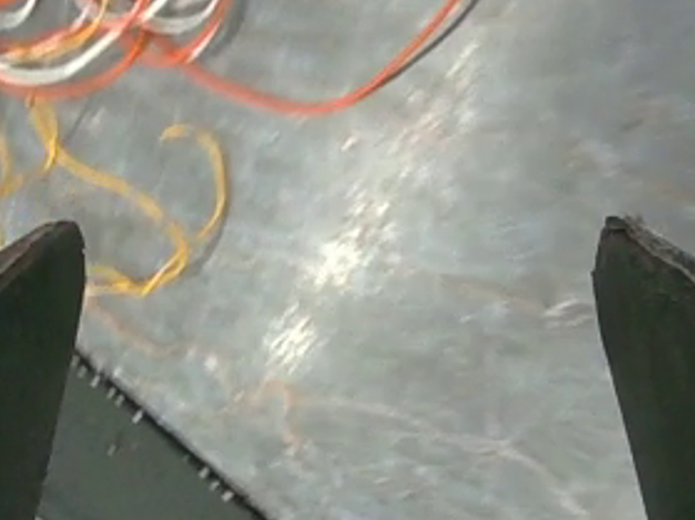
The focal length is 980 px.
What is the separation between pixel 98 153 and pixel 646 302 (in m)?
0.27

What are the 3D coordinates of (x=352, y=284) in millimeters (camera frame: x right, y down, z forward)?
(2, 7, 323)

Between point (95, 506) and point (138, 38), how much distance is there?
0.17 m

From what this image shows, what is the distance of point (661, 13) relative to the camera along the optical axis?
0.901 feet

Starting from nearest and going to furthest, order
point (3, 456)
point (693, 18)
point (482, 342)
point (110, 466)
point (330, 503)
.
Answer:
1. point (3, 456)
2. point (693, 18)
3. point (482, 342)
4. point (330, 503)
5. point (110, 466)

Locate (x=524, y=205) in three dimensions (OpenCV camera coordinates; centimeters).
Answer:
(5.4, -1.7, 29.8)

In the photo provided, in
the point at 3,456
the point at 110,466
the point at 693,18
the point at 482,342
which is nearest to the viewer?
the point at 3,456

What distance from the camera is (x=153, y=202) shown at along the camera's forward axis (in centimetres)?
35.0

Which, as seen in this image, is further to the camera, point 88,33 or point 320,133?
point 88,33

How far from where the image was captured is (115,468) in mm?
368

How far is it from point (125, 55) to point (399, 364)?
0.15m

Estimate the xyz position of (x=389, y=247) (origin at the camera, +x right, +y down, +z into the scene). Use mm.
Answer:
(14, -5, 317)

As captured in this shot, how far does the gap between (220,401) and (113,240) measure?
2.78 inches

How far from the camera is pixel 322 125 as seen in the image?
0.32 m

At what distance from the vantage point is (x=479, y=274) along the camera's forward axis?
0.31 m

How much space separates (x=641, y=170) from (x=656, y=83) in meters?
0.03

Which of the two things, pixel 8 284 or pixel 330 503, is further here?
pixel 330 503

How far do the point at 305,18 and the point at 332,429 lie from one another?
0.14 m

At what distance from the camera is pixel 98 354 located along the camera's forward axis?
1.206 feet

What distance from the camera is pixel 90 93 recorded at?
356mm

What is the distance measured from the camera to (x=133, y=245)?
35.6cm

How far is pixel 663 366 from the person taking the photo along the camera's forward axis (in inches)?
4.82

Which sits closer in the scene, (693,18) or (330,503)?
(693,18)
